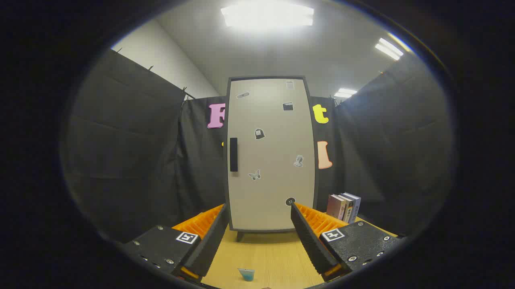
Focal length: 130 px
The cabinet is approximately 33.8 cm in width.
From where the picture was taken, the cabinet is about 48.5 cm away.
